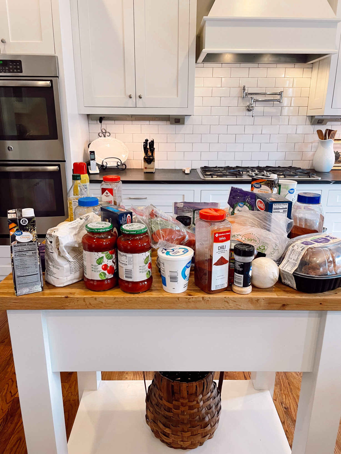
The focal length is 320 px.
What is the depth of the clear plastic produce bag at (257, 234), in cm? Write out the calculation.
Edge pixels: (226, 217), (285, 247)
Real size across the view ~ 20.5 cm
Apparent size = sqrt((285 - 226)**2 + (247 - 217)**2) = 66 px
Depth = focal length * real size / apparent size = 320 * 20.5 / 66 = 99.4 cm
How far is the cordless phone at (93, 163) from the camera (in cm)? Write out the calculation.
Edge pixels: (92, 150), (94, 173)
Real size across the view ~ 20.3 cm
Apparent size = sqrt((94 - 92)**2 + (173 - 150)**2) = 23 px
Depth = focal length * real size / apparent size = 320 * 20.3 / 23 = 282.4 cm
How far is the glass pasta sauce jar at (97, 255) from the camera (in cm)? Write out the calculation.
Edge pixels: (99, 221), (100, 290)
Real size across the view ~ 19.0 cm
Apparent size = sqrt((100 - 99)**2 + (290 - 221)**2) = 69 px
Depth = focal length * real size / apparent size = 320 * 19.0 / 69 = 88.1 cm
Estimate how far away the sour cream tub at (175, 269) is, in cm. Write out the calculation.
Edge pixels: (177, 245), (177, 293)
Real size across the view ~ 13.2 cm
Apparent size = 293 - 245 = 48 px
Depth = focal length * real size / apparent size = 320 * 13.2 / 48 = 88.0 cm
